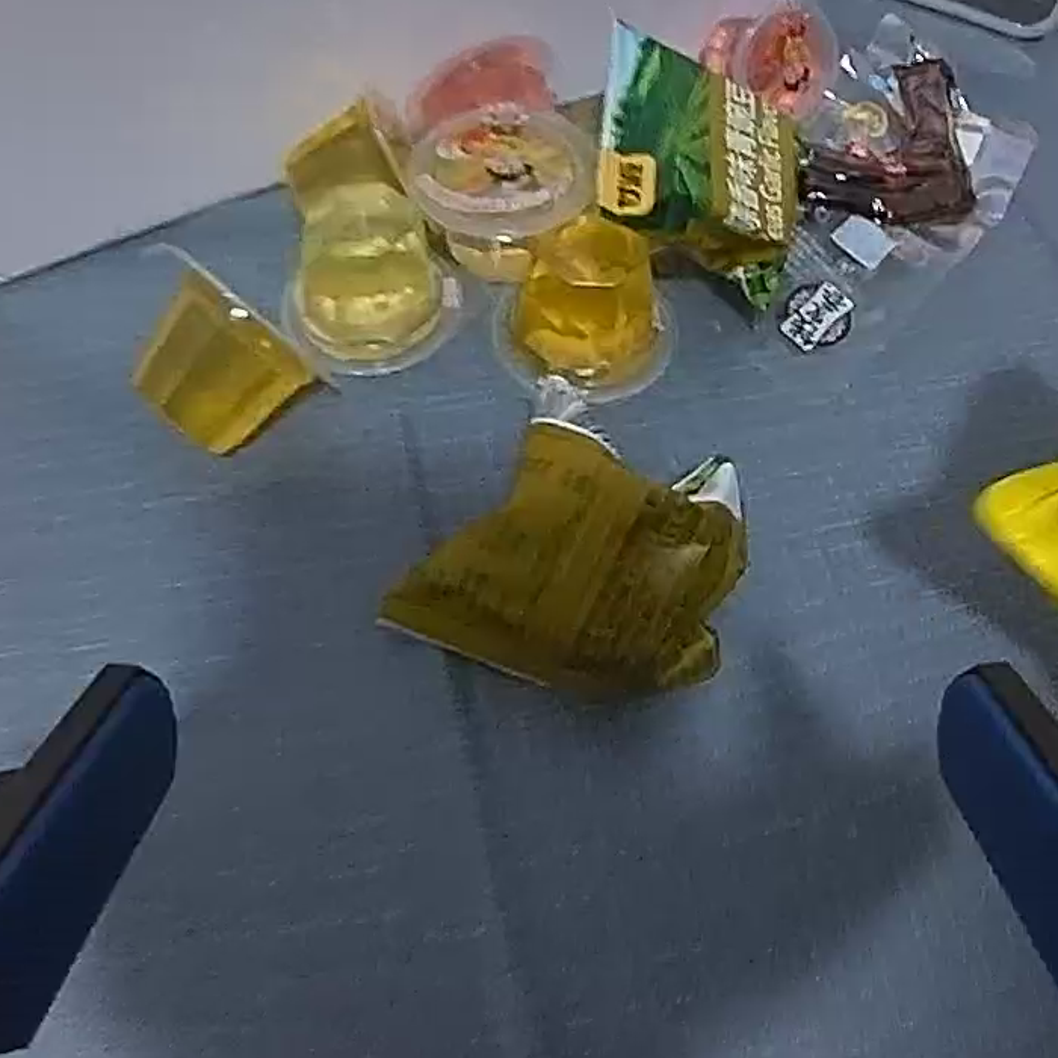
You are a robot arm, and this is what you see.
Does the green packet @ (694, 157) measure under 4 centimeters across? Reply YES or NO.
NO
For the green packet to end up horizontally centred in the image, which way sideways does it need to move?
left
